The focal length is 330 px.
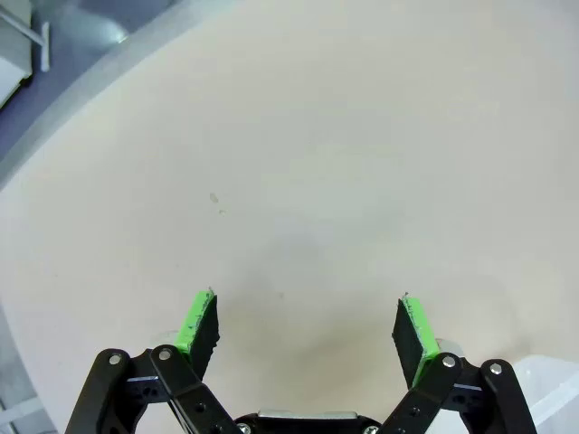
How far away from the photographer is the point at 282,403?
0.762 feet

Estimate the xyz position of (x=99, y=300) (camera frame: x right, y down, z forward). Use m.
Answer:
(-0.177, 0.074, 0.266)

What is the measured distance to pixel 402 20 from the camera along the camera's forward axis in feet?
0.811

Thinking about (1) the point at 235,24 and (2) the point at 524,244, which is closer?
(2) the point at 524,244

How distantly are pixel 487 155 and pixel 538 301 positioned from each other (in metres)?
0.128

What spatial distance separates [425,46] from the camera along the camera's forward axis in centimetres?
24.2

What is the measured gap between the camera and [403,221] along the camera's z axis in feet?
0.763

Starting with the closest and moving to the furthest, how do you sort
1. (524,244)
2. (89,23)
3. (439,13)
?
1. (524,244)
2. (439,13)
3. (89,23)

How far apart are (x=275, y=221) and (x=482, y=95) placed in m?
0.206

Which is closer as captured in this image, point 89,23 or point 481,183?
point 481,183

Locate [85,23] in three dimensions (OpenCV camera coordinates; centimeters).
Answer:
(-100.1, -97.0, 117.4)

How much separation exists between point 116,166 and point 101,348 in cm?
17.4

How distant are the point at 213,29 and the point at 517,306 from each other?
0.365 m

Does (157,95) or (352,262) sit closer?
(352,262)

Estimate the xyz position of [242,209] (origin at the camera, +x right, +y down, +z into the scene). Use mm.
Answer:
(-36, -10, 252)

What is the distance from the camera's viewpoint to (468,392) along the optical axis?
91 millimetres

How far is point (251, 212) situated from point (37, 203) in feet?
0.844

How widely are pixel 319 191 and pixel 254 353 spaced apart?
135 millimetres

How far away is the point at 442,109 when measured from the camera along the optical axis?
23.6 centimetres

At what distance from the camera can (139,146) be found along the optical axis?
0.273 metres

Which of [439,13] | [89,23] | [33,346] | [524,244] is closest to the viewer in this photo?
[524,244]

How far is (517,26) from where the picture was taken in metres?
0.230

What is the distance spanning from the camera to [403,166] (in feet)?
0.776
